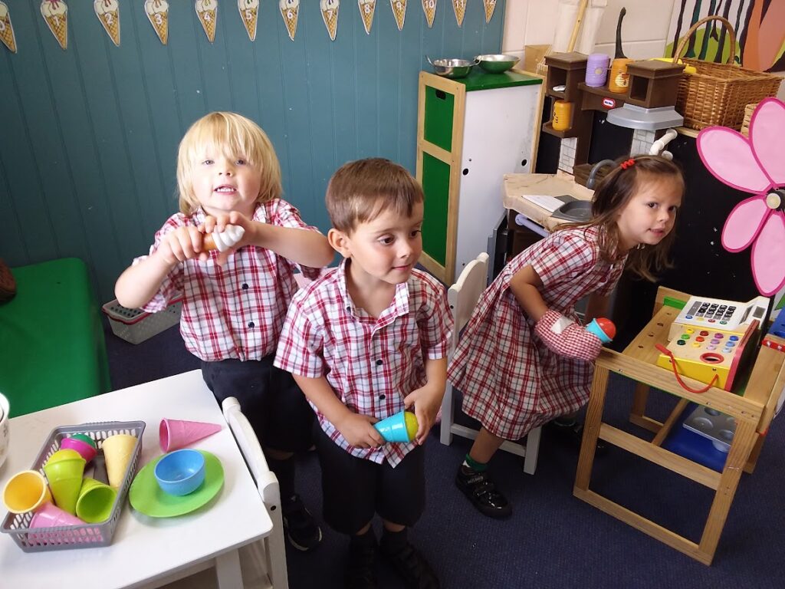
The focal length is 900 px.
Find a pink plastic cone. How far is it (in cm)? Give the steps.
Location: (183, 432)
Opposite edges: (159, 437), (220, 426)
Size in pixels = √((220 - 159)² + (437 - 426)²) = 62 px
Physical size ≈ 9.2 cm
Distance = focal length · physical size / size in pixels = 900 · 9.2 / 62 = 133.5 cm
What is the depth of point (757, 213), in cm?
153.5
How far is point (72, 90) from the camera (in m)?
2.36
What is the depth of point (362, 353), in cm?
143.7
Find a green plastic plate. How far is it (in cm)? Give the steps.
Location: (173, 503)
Opposite edges: (129, 500), (223, 479)
Size in pixels = √((223 - 129)² + (500 - 479)²) = 96 px
Physical size ≈ 13.2 cm
Distance = focal length · physical size / size in pixels = 900 · 13.2 / 96 = 123.8 cm
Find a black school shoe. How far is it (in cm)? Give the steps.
Location: (483, 492)
Opposite edges: (458, 468), (508, 517)
Size in pixels = √((508 - 458)² + (517 - 468)²) = 70 px
Physical size ≈ 15.0 cm
Distance = focal length · physical size / size in pixels = 900 · 15.0 / 70 = 192.9 cm
